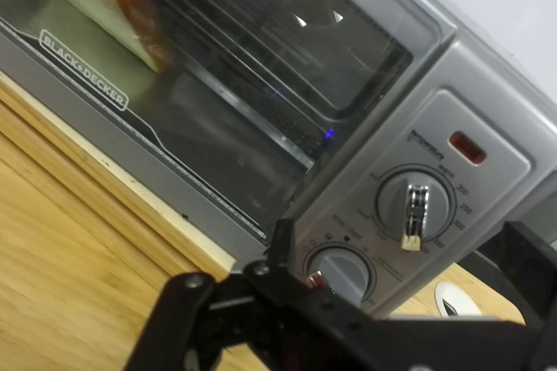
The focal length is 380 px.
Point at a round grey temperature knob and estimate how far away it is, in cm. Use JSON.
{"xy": [413, 205], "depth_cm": 18.7}
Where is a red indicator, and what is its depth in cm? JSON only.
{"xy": [461, 142], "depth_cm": 18.5}
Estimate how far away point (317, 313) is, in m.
0.089
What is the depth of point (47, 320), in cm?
21.7
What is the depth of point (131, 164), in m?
0.227
